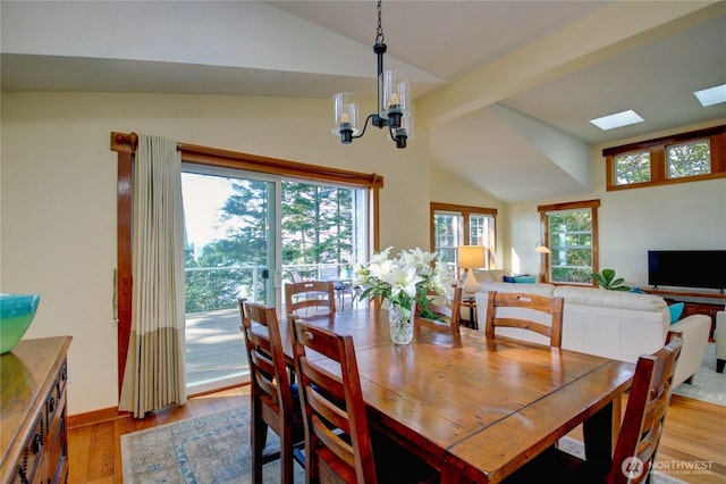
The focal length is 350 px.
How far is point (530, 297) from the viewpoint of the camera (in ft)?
6.24

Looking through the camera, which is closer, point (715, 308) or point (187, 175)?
point (187, 175)

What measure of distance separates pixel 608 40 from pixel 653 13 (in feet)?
0.93

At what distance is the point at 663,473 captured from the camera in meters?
2.01

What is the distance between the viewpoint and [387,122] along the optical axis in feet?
6.78

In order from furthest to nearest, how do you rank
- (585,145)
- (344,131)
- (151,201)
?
(585,145) > (151,201) > (344,131)

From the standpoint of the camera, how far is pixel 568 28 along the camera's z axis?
9.59 feet

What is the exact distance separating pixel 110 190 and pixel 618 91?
5797 mm

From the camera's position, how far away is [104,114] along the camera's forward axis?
2.70 metres

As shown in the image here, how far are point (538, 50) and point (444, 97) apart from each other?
1118mm

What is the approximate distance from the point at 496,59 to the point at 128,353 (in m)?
4.14

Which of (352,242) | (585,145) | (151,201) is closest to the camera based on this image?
(151,201)

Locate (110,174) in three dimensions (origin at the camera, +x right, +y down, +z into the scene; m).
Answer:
(-1.93, -0.52, 2.71)

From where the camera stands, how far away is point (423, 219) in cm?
459

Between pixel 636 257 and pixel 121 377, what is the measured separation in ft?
25.3

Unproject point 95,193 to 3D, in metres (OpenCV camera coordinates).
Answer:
(-2.01, -0.36, 2.66)

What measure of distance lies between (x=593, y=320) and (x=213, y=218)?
357cm

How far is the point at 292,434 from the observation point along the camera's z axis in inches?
63.4

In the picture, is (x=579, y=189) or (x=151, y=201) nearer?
(x=151, y=201)

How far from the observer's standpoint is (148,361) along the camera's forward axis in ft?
8.95

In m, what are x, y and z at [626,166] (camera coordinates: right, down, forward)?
(4.88, -1.40, 6.55)

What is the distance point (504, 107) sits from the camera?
5535mm

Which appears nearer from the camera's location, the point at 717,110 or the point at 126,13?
the point at 126,13
